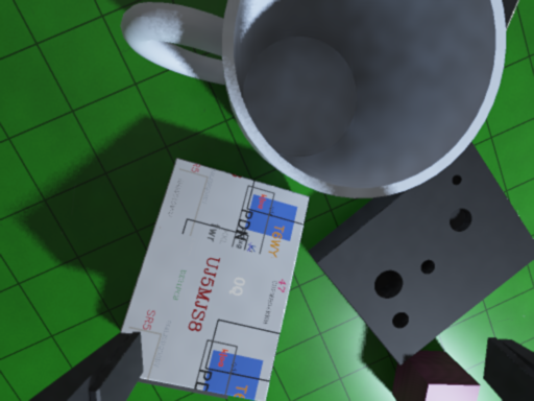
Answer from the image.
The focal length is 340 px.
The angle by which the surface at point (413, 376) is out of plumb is 0 degrees.
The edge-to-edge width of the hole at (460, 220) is 13 mm.
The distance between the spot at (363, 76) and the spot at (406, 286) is 111 mm.
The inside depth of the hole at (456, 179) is 3 mm.
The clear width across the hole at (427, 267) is 8 mm.
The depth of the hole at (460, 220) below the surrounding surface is 5 mm.
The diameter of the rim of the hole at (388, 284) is 16 mm.
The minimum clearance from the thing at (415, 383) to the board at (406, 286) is 8 mm.
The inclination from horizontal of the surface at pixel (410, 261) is 0 degrees.
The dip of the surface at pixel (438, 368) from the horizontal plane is 90 degrees.
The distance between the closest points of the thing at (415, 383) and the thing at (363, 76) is 125 mm.
